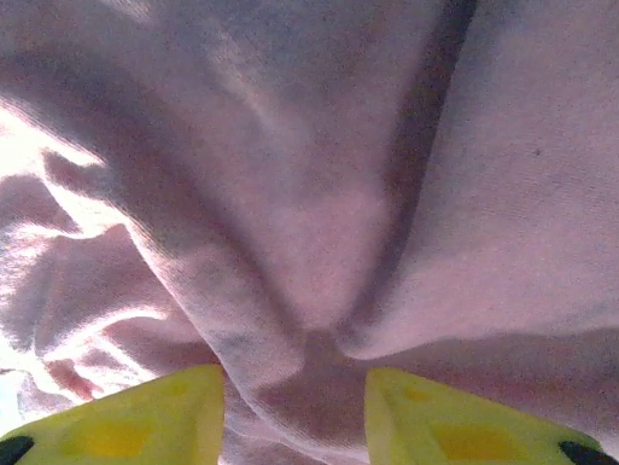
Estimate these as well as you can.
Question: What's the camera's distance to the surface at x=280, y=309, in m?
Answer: That's 0.137 m.

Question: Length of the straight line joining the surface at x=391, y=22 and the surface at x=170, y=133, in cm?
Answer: Best guess: 5.8 cm.

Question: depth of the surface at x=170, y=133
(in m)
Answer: 0.115 m from the camera.

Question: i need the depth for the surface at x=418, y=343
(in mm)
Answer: Roughly 146 mm.

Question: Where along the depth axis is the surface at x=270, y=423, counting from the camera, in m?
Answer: Estimated at 0.137 m.

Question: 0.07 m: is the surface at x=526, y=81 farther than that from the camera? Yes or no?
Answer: Yes.

